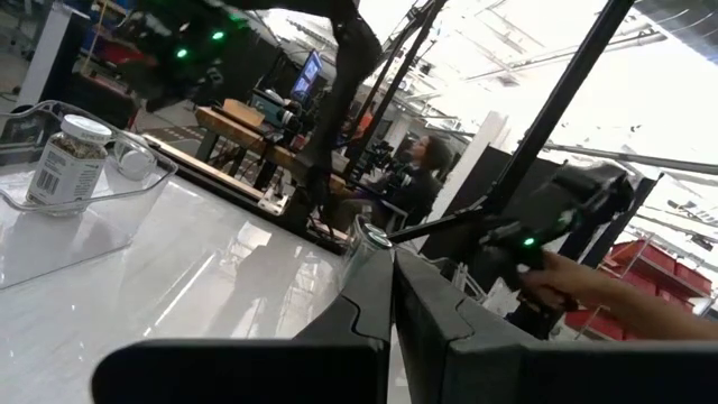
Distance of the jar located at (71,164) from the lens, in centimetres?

Its depth is about 40.6 cm.

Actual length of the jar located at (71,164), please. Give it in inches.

Roughly 4.1 in.

